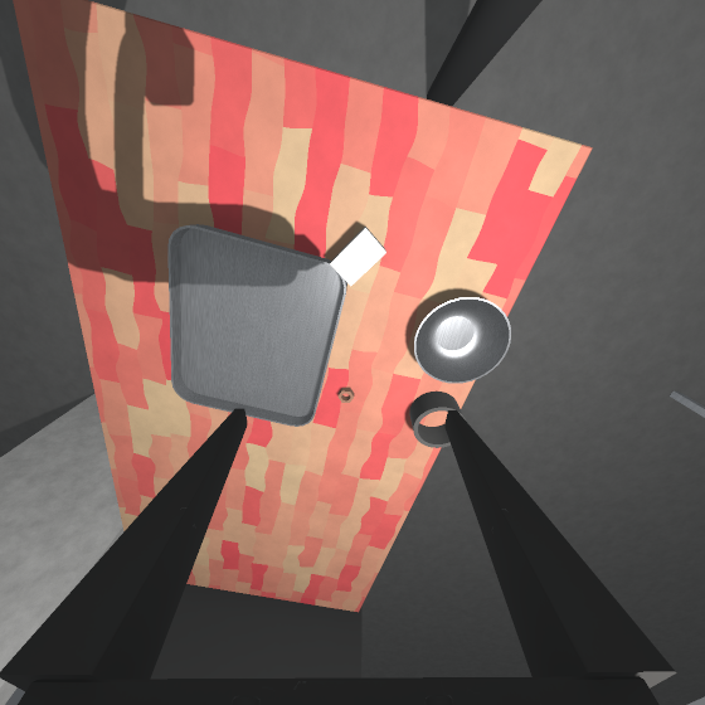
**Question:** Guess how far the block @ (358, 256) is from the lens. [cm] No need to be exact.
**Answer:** ~38 cm

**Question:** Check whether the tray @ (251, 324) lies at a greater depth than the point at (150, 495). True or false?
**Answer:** false

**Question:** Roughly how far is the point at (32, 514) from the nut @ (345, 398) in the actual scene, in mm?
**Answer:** ~1242 mm

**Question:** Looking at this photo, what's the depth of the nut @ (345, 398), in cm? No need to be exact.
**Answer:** ~54 cm

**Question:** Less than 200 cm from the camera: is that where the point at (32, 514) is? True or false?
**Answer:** true

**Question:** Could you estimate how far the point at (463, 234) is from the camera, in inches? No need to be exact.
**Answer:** ~16 in

